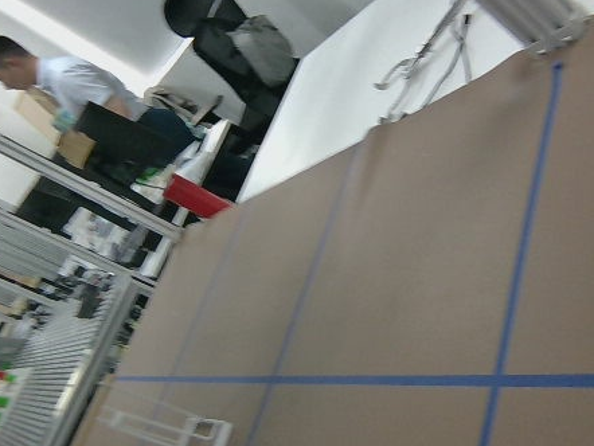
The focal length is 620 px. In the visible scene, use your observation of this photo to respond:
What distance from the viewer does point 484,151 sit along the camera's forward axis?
67.3 cm

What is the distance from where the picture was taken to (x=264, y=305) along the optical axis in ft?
3.158

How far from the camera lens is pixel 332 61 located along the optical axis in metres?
1.595

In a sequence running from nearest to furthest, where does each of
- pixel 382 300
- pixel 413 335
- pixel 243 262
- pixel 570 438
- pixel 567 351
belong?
1. pixel 570 438
2. pixel 567 351
3. pixel 413 335
4. pixel 382 300
5. pixel 243 262

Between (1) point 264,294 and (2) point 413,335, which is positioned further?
(1) point 264,294

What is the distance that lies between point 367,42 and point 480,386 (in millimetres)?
1052

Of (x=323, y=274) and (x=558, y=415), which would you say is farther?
(x=323, y=274)

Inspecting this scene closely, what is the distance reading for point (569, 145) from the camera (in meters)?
0.563

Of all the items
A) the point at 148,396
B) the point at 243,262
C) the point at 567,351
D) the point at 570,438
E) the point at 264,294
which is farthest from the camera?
the point at 148,396

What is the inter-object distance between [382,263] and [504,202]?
18.5 centimetres

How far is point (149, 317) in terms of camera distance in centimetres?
144.8

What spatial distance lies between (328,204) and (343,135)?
36.0 cm

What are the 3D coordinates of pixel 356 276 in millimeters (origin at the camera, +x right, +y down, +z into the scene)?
(75, 67, 776)

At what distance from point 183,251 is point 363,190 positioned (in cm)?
71.5

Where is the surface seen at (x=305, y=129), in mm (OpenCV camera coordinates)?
(21, -224, 1484)

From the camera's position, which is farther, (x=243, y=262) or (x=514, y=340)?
(x=243, y=262)

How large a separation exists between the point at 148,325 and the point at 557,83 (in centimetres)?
106.8

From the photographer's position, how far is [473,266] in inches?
23.56

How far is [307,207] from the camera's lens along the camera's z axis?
3.297 ft

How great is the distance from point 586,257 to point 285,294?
0.504 meters

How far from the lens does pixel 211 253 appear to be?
4.253ft

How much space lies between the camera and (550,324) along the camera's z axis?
0.488 metres

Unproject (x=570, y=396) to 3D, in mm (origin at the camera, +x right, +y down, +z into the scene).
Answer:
(200, 128, 443)
